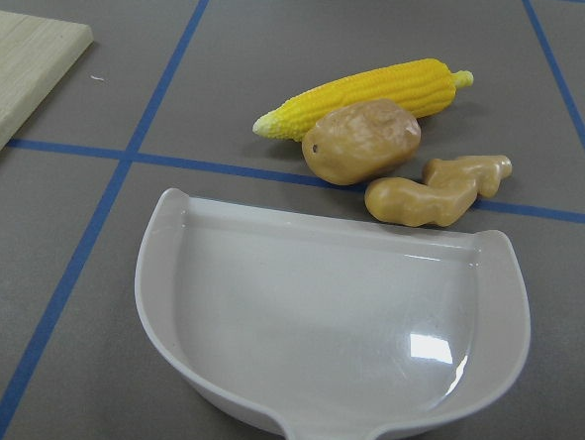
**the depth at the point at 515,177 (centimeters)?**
Close to 38.4 cm.

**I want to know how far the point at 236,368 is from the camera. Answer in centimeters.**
I'd say 26.8 cm.

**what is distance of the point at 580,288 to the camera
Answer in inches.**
12.5 in or so.

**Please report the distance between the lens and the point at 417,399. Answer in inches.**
That's 10.3 in.

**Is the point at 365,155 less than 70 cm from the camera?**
yes

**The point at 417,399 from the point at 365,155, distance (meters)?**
That's roughly 0.162 m.

